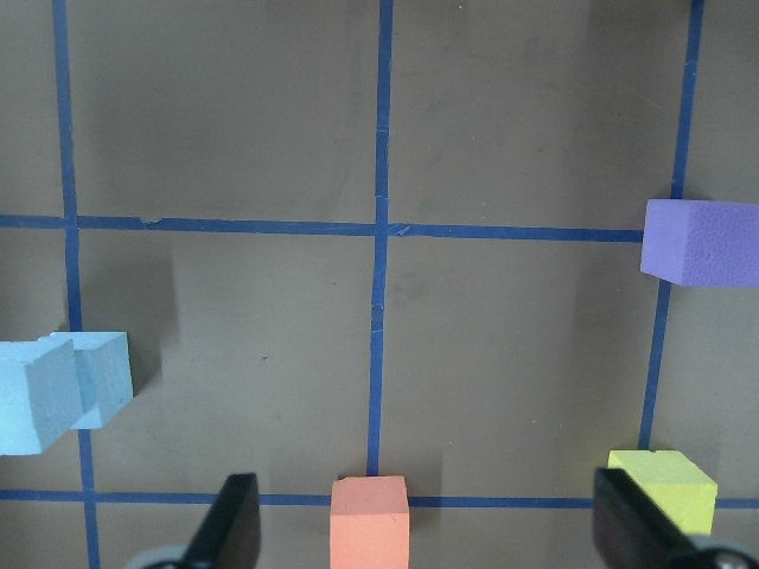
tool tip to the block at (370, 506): 11.9 inches.
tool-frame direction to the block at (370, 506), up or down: Down.
